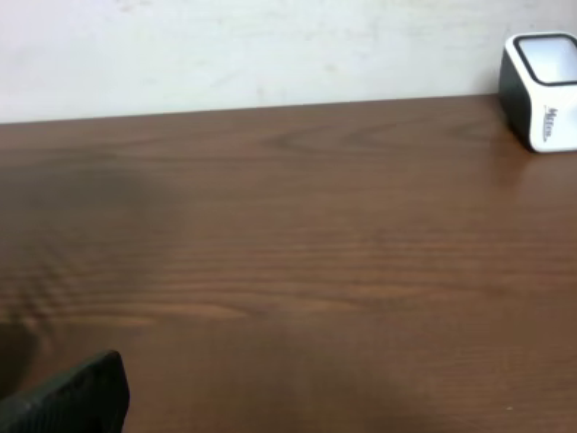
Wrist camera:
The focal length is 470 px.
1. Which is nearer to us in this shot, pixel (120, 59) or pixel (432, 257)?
pixel (432, 257)
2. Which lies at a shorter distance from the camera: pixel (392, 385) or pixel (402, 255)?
pixel (392, 385)
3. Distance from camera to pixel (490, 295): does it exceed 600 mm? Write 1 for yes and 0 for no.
0
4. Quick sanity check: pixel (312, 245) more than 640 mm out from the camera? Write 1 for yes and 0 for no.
0
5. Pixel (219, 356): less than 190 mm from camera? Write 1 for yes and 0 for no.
0
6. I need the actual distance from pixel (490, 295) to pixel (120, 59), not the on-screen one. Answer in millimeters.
481
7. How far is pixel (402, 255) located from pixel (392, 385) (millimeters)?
112
